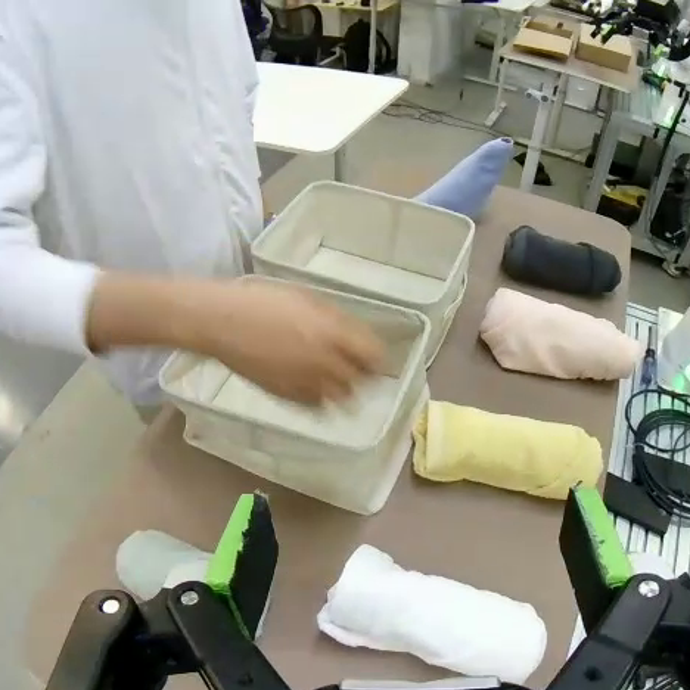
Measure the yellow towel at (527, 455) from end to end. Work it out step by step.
Actual span ≈ 23.7 cm
Opposite edges: (414, 437), (601, 468)
Span in the image = √((601 − 414)² + (468 − 437)²) = 190 px
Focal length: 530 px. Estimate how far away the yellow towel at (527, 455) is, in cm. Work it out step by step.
Distance from the camera = focal length × actual span / span in the image = 530 × 23.7 / 190 = 66.1 cm
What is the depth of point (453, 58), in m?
4.055
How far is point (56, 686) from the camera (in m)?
0.067
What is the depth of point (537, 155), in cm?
229.6
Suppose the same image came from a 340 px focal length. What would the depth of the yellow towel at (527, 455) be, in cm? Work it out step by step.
Distance from the camera = focal length × actual span / span in the image = 340 × 23.7 / 190 = 42.4 cm
